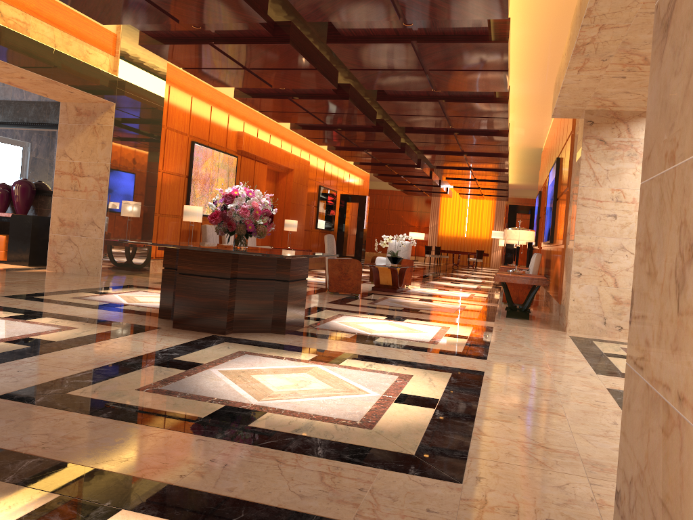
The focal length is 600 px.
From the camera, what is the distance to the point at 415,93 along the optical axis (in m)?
9.83

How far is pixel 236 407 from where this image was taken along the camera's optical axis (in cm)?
314

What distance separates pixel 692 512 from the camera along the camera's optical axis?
48.4 inches

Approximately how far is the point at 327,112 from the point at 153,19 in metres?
4.77

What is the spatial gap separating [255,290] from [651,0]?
151 inches

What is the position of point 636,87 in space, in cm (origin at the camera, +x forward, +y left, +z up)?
(620, -300, 154)

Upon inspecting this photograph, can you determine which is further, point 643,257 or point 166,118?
point 166,118

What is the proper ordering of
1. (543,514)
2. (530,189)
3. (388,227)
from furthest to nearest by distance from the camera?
(388,227)
(530,189)
(543,514)

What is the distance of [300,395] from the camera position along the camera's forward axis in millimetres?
3467

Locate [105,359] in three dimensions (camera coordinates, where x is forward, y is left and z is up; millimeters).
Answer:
(3949, 1584, -815)

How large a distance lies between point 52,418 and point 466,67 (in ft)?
21.7

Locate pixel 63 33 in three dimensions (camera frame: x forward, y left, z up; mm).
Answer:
(8402, 3959, 2836)

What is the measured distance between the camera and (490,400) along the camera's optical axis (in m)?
3.72

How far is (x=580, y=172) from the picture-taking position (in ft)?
24.1

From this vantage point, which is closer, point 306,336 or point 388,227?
point 306,336

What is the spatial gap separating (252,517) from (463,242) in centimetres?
3063

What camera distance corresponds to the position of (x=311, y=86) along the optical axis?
9.52 m

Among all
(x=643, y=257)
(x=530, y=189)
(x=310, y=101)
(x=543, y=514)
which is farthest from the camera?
(x=530, y=189)

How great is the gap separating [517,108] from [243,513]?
12974mm

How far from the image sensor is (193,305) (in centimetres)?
529

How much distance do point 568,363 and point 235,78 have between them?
21.8ft

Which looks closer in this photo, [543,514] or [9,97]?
[543,514]

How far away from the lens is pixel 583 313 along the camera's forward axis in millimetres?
7286
